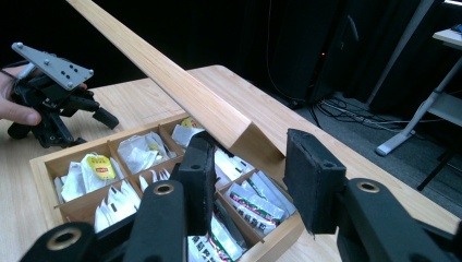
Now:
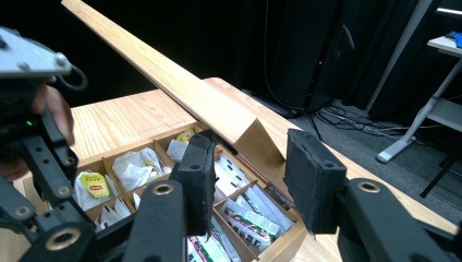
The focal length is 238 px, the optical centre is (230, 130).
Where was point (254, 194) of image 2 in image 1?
[259, 179]
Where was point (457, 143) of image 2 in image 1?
[456, 138]
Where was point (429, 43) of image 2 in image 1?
[435, 35]
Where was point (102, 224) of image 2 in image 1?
[109, 205]
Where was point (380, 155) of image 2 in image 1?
[380, 148]
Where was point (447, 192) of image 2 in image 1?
[443, 186]
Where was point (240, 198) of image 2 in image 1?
[245, 182]
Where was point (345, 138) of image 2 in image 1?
[345, 130]
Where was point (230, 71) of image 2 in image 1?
[232, 60]
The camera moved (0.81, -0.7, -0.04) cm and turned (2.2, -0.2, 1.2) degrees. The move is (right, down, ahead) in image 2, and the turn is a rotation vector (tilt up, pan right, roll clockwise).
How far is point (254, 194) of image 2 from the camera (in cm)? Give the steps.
Match in image 1: (259, 179)
Lens distortion: small
Corrected for the turn = (259, 179) rotated by (-2.2, 0.2, -1.2) degrees = (261, 188)
Disparity in x = 261 - 254 = 7 px, too small to triangulate
Depth by eye ≈ 28.0 cm
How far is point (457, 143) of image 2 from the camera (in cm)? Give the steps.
Match in image 1: (456, 138)
Lens distortion: small
Corrected for the turn = (456, 138) rotated by (-2.2, 0.2, -1.2) degrees = (458, 142)
Disparity in x = 458 - 457 = 1 px, too small to triangulate
Depth by eye ≈ 170.9 cm
